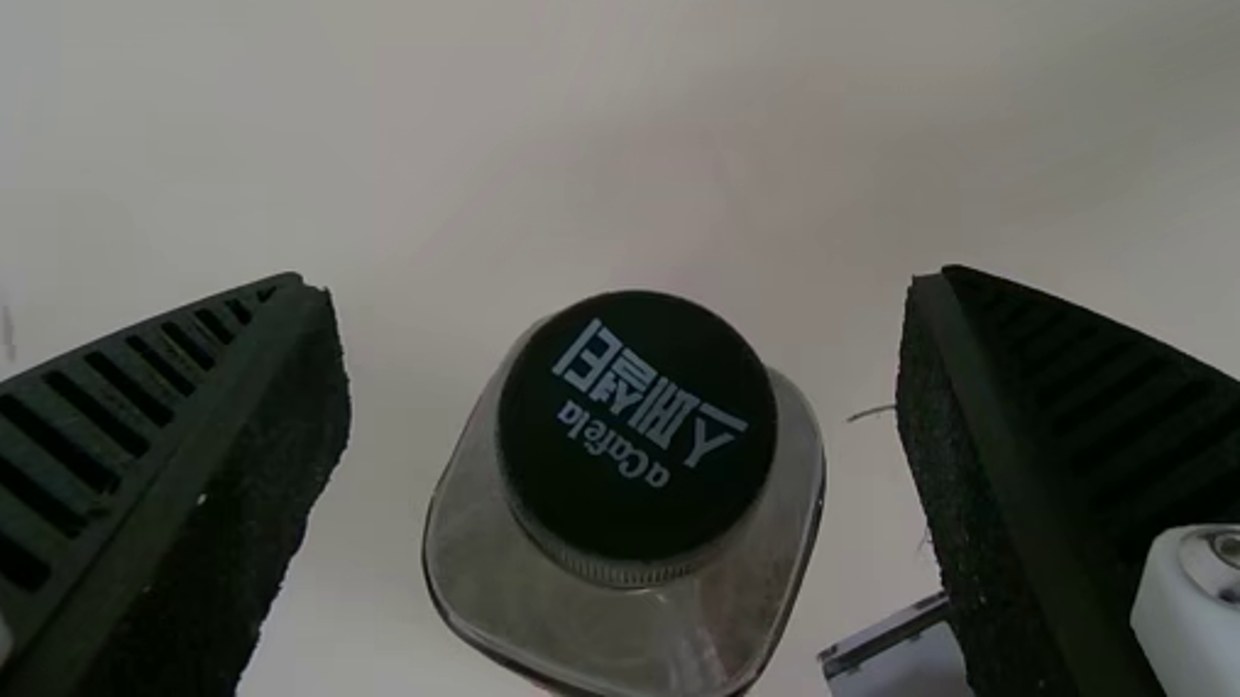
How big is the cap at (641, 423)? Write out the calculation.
True size ≈ 3.9 cm
Endpoints: (530, 535), (734, 331)
Size in the image = √((734 − 530)² + (535 − 331)²) = 288 px
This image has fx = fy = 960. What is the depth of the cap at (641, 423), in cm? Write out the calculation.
Depth = focal length × true size / size in the image = 960 × 3.9 / 288 = 13.0 cm
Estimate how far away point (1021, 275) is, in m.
0.330
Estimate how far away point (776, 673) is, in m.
0.266
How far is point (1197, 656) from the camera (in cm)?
6.2
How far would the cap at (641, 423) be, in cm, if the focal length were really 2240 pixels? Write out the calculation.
Depth = focal length × true size / size in the image = 2240 × 3.9 / 288 = 30.3 cm
